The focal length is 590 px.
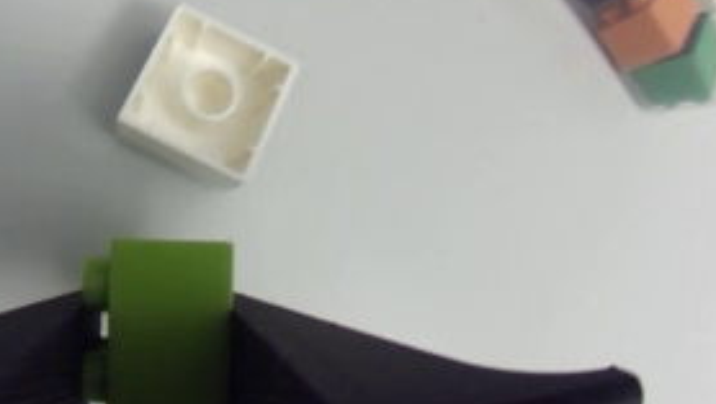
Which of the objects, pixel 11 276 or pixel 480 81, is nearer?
pixel 11 276

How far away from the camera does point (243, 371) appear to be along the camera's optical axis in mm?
85

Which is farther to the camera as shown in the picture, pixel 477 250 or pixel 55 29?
pixel 477 250

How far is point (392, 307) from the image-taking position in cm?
16.3

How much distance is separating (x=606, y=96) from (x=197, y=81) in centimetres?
15.8

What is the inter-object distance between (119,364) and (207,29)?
7.7 cm

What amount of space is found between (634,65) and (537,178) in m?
0.065

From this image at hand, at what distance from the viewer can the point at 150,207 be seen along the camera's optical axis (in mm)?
139

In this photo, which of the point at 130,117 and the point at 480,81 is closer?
the point at 130,117

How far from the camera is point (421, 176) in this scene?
0.560 ft

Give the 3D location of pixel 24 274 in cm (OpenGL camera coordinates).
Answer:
(-7.9, -1.9, -12.4)

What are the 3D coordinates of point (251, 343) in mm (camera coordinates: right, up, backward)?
(-14, -20, -80)

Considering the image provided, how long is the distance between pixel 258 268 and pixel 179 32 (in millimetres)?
63

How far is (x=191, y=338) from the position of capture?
91mm

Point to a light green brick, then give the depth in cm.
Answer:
[166,346], 8.9 cm

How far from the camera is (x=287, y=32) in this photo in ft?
0.520

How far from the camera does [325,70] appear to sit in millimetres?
162

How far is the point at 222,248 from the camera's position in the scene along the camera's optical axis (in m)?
0.094
